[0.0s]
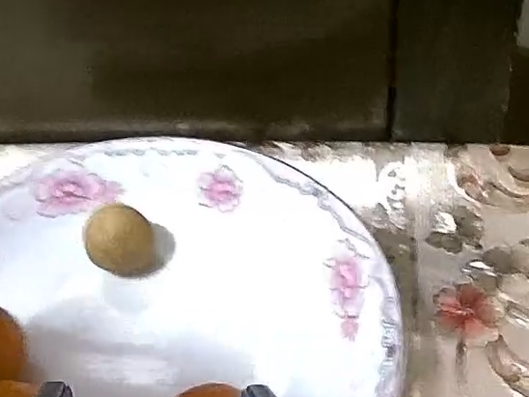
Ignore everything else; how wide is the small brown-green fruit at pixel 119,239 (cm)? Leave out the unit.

2.5

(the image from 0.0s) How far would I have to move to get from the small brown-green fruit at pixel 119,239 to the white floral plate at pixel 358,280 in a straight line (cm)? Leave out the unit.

8.5

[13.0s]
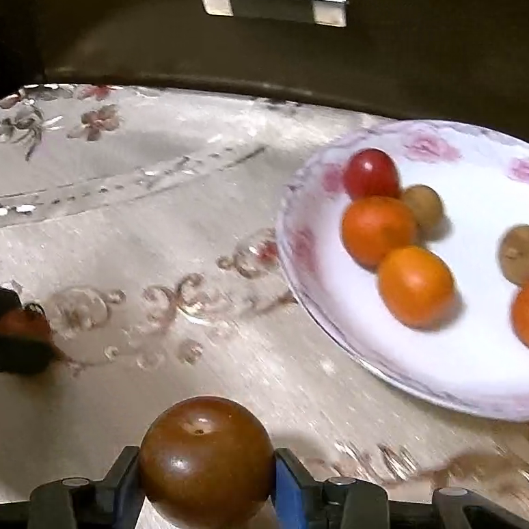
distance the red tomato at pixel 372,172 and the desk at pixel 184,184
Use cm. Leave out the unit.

11.9

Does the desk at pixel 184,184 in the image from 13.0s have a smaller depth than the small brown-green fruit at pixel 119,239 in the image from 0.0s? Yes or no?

No.

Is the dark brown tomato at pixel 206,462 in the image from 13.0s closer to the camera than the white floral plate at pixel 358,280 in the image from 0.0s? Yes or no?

Yes.

